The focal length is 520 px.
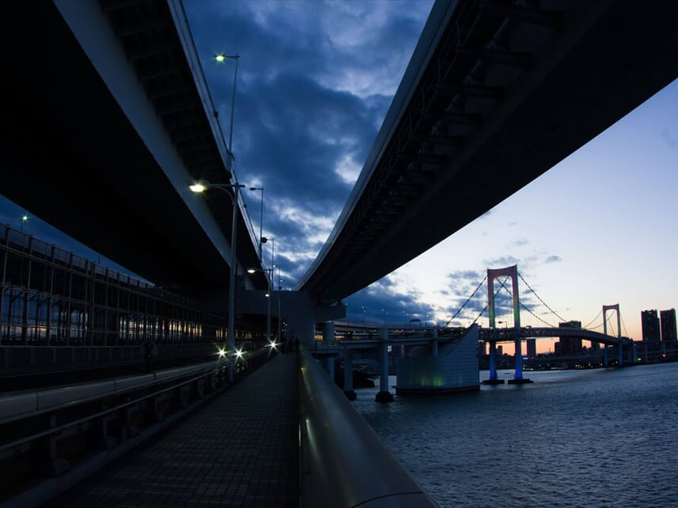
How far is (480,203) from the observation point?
22286 mm

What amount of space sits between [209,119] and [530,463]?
2196 centimetres

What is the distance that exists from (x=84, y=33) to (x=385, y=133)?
12178mm

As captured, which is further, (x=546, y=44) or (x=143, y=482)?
(x=546, y=44)

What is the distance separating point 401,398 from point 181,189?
61100 millimetres

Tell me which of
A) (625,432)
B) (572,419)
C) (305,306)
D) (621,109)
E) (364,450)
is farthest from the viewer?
(305,306)

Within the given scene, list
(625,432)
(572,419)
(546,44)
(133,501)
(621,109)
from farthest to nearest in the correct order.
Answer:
(572,419)
(625,432)
(621,109)
(546,44)
(133,501)

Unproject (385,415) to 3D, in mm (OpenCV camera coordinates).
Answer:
(4550, 15669, 50467)

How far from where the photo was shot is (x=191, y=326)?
39.6 m

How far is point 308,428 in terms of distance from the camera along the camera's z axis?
3.49 meters

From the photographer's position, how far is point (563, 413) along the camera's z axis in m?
44.4

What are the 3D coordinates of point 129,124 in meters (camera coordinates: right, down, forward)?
(-5.28, -3.28, 13.22)

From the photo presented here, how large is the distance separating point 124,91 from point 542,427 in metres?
35.5

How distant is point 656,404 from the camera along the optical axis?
46.7 meters

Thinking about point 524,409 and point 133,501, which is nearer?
point 133,501

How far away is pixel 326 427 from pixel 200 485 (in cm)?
287

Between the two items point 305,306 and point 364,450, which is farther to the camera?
point 305,306

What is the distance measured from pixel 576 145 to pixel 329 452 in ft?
54.2

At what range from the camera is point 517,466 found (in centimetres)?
2536

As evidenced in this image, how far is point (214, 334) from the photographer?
52.0 m

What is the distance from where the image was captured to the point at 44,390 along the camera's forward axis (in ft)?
15.8

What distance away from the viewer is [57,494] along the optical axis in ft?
15.2

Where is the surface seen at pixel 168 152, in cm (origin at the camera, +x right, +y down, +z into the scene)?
(-572, -343, 1759)
